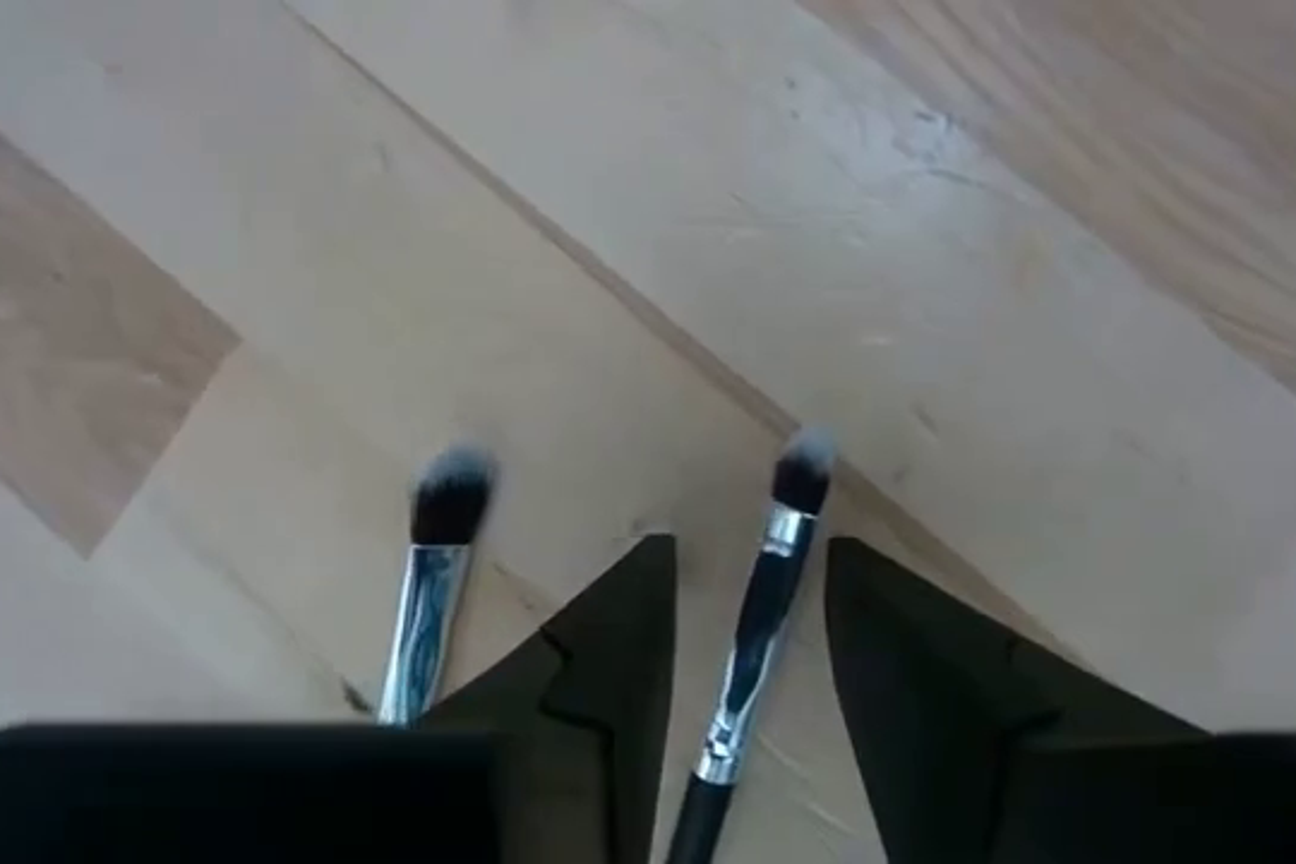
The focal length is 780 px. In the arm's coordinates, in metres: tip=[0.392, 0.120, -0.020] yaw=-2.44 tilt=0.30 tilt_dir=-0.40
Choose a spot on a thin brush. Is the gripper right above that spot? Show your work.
Thin brush: at (800, 490)
Where the gripper would land: (753, 568)
Offset right in the image ≈ 0.005 m
Offset up in the image ≈ 0.013 m
Image right, in the arm's axes = (cos(yaw), sin(yaw)) = (cos(-2.44), sin(-2.44)) = (-0.764, -0.645)
Image up, in the arm's axes = (-sin(yaw), cos(yaw)) = (0.645, -0.764)
Move = offset right · image right + offset up · image up = 0.005 · (-0.764, -0.645) + 0.013 · (0.645, -0.764) = (0.005, -0.013) m
Target = tip + move = (0.392, 0.120) + (0.005, -0.013) = (0.397, 0.107) m
Distance to move = √(0.005² + (-0.013)²) = 0.014 m
Lined up (within 0.02 m)? 0.014 < 0.02, so yes
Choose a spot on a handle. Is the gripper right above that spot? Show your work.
Handle: at (709, 795)
Where the gripper would land: (753, 568)
Offset right in the image ≈ -0.005 m
Offset up in the image ≈ -0.028 m
Image right, in the arm's axes = (cos(yaw), sin(yaw)) = (cos(-2.44), sin(-2.44)) = (-0.764, -0.645)
Image up, in the arm's axes = (-sin(yaw), cos(yaw)) = (0.645, -0.764)
Move = offset right · image right + offset up · image up = -0.005 · (-0.764, -0.645) + (-0.028) · (0.645, -0.764) = (-0.014, 0.025) m
Target = tip + move = (0.392, 0.120) + (-0.014, 0.025) = (0.378, 0.145) m
Distance to move = √((-0.014)² + 0.025²) = 0.029 m
Lined up (within 0.02 m)? 0.029 ≥ 0.02, so no
